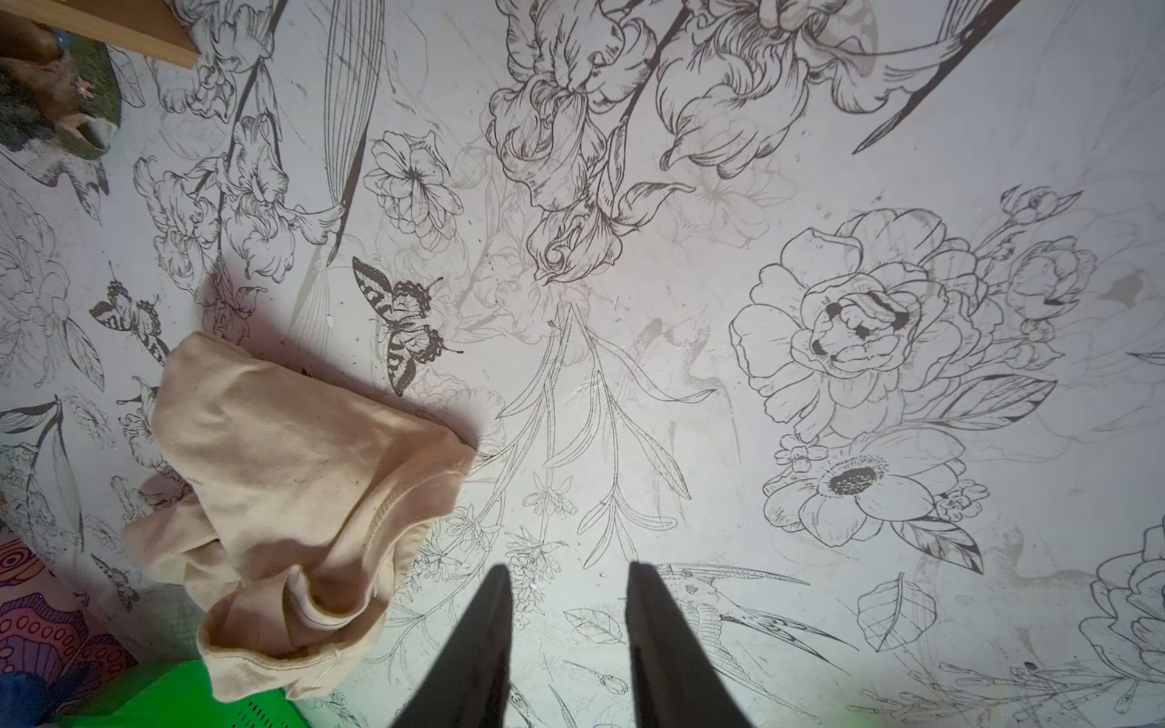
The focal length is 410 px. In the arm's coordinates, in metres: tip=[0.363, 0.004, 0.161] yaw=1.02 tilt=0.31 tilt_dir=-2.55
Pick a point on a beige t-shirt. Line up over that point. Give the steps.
Beige t-shirt: at (296, 504)
Going straight down, the gripper lands at: (650, 362)
Error right in the image ≈ -0.218 m
Error up in the image ≈ -0.096 m
Image right, in the arm's axes = (cos(yaw), sin(yaw)) = (cos(1.02), sin(1.02)) = (0.523, 0.852)
Image up, in the arm's axes = (-sin(yaw), cos(yaw)) = (-0.852, 0.523)
Move = error right × image right + error up × image up = -0.218 × (0.523, 0.852) + (-0.096) × (-0.852, 0.523) = (-0.032, -0.236) m
Goal = tip + move = (0.363, 0.004) + (-0.032, -0.236) = (0.331, -0.232) m
Distance to move = √((-0.032)² + (-0.236)²) = 0.238 m
Lined up before the move (within 0.02 m)? 0.238 ≥ 0.02, so no
